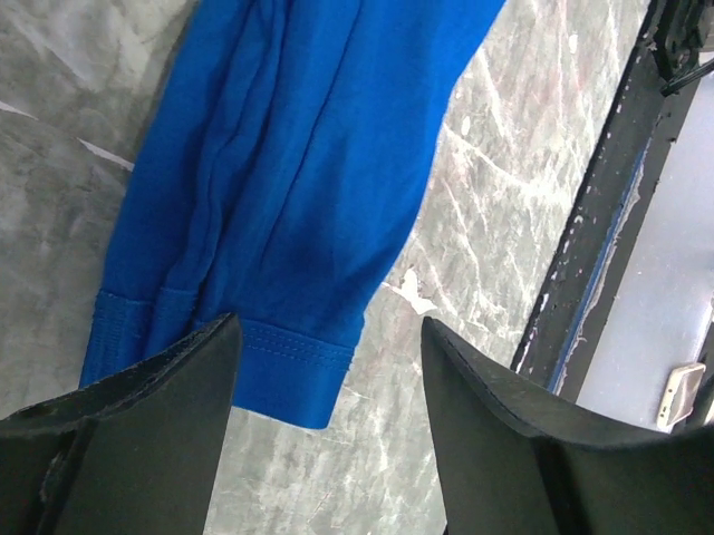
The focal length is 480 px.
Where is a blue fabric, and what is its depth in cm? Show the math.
Pixel: (276, 190)
Endpoints: (148, 134), (406, 239)
Apparent size = sqrt((406 - 148)**2 + (239 - 134)**2) = 279 px
Real size ~ 9.2 cm
Depth = focal length * real size / apparent size = 480 * 9.2 / 279 = 15.8 cm
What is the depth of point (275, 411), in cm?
16.4
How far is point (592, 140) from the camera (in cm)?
31.8
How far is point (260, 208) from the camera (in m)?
0.143
